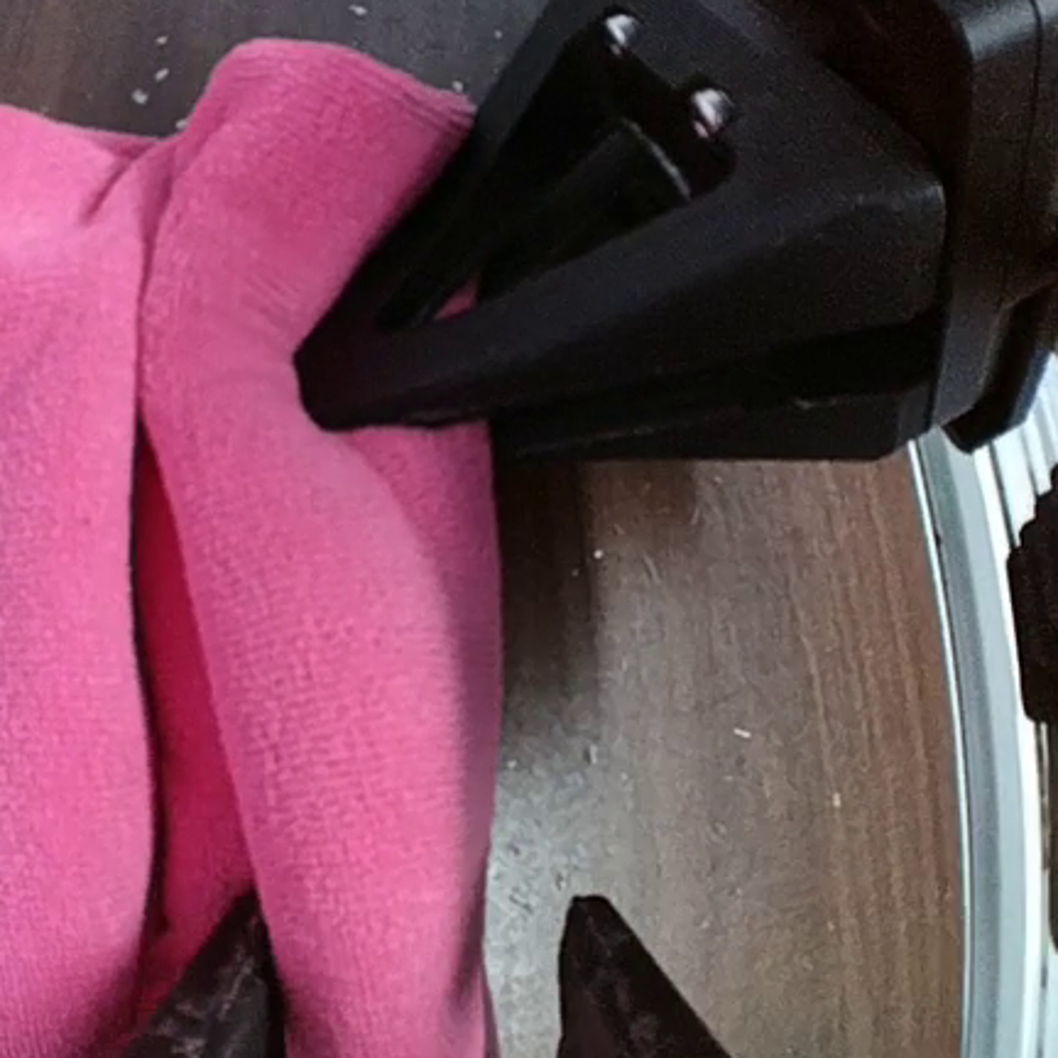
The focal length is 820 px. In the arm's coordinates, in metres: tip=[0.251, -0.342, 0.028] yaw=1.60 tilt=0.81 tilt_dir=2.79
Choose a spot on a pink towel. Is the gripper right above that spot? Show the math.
Pink towel: at (25, 645)
Spot straight below the gripper: (422, 937)
Offset right in the image ≈ -0.049 m
Offset up in the image ≈ 0.033 m
Image right, in the arm's axes = (cos(yaw), sin(yaw)) = (cos(1.60), sin(1.60)) = (-0.029, 1.000)
Image up, in the arm's axes = (-sin(yaw), cos(yaw)) = (-1.000, -0.029)
Move = offset right * image right + offset up * image up = -0.049 * (-0.029, 1.000) + 0.033 * (-1.000, -0.029) = (-0.032, -0.050) m
New position = tip + move = (0.251, -0.342) + (-0.032, -0.050) = (0.219, -0.392) m
Distance to move = sqrt((-0.032)^2 + (-0.050)^2) = 0.059 m
Lined up (within 0.02 m)? 0.059 >= 0.02, so no
